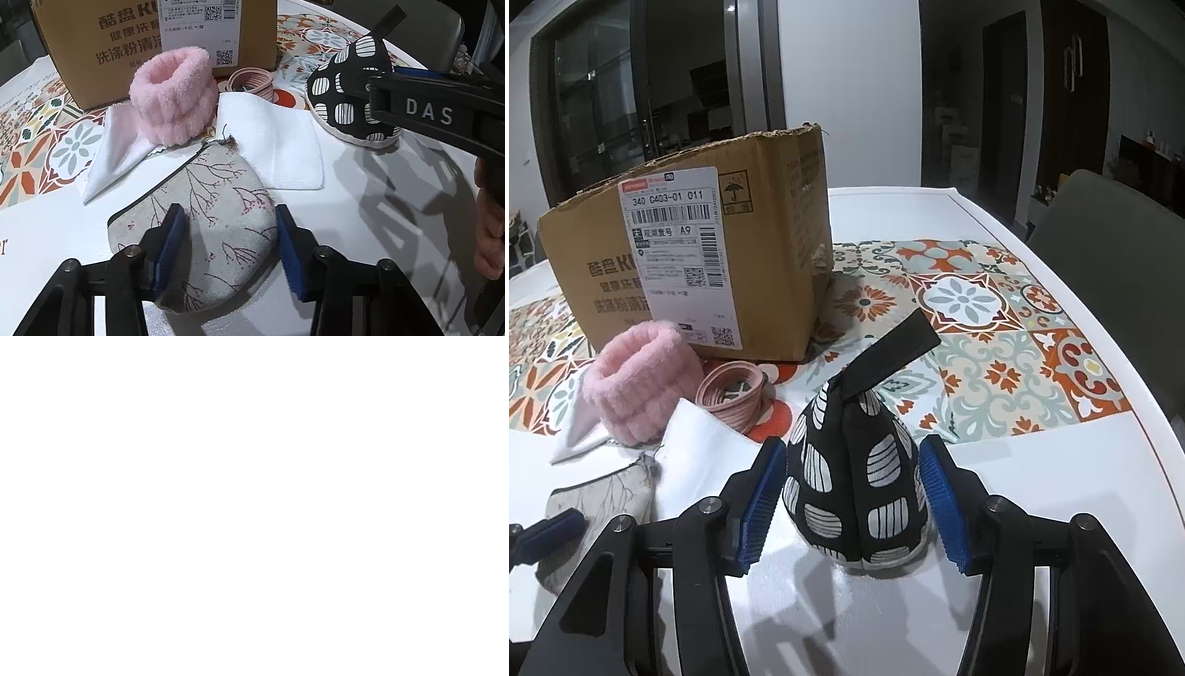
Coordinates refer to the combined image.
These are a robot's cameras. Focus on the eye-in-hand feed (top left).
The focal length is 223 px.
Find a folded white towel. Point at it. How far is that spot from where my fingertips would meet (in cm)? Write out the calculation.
Where the fingertips would meet: pixel (227, 211), depth ≈ 13.1 cm
Folded white towel: pixel (273, 138), depth ≈ 16.6 cm
Forward = object depth - fingertip depth = 16.6 - 13.1 = 3.5 cm
Right of the fingertips ≈ 3.5 cm
Down from the fingertips ≈ -4.6 cm
Straight-line distance = √(forward² + right² + down²) = √(3.5² + 3.5² + (-4.6)²) = 6.8 cm
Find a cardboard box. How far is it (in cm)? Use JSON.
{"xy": [153, 26], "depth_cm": 16.7}
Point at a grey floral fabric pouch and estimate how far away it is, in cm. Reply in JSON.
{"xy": [209, 218], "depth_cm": 11.2}
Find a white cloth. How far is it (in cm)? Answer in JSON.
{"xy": [115, 152], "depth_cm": 15.2}
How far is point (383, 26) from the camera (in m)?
0.11
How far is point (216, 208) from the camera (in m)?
0.12
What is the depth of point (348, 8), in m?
0.41
